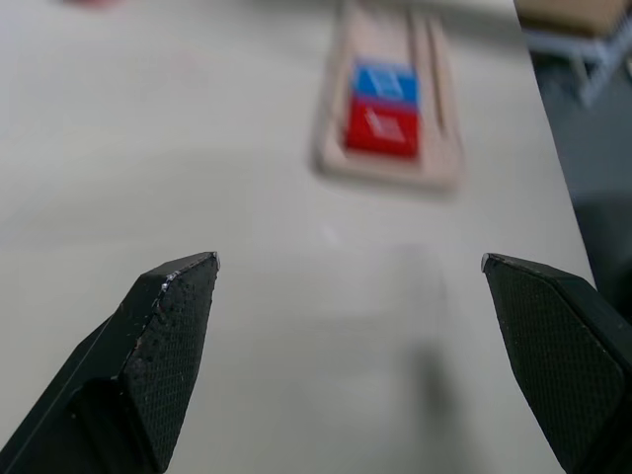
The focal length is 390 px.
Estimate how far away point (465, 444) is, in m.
0.102
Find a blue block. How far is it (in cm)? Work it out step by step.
Position in the image: (391, 84)
Endpoints: (352, 78), (418, 87)
Apparent size = √((418 − 352)² + (87 − 78)²) = 67 px
Actual size ≈ 3.3 cm
Distance = focal length × actual size / apparent size = 390 × 3.3 / 67 = 19.2 cm
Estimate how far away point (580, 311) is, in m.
0.066
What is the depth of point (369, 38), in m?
0.235
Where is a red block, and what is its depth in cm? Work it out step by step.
Position in the image: (378, 127)
Endpoints: (348, 123), (418, 137)
Apparent size = √((418 − 348)² + (137 − 123)²) = 71 px
Actual size ≈ 3.1 cm
Distance = focal length × actual size / apparent size = 390 × 3.1 / 71 = 17.0 cm
